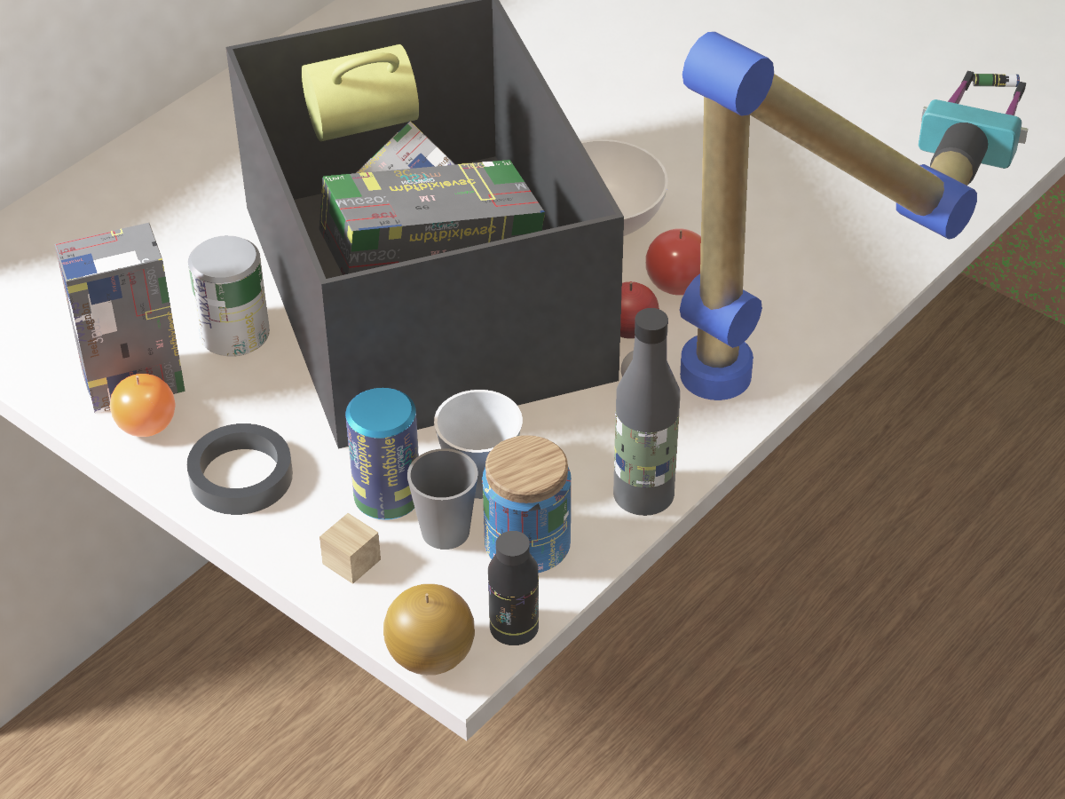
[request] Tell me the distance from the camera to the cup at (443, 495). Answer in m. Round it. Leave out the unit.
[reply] 2.0
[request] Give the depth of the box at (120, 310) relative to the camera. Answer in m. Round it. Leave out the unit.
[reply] 2.1
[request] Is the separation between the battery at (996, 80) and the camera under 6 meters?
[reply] Yes
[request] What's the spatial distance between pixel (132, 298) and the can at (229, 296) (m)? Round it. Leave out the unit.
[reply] 0.1
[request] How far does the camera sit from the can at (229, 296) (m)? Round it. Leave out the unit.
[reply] 2.1
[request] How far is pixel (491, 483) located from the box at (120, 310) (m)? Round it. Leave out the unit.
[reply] 0.4
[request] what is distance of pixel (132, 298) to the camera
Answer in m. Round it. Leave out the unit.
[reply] 2.1
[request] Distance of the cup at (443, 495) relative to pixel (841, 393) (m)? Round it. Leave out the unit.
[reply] 1.4
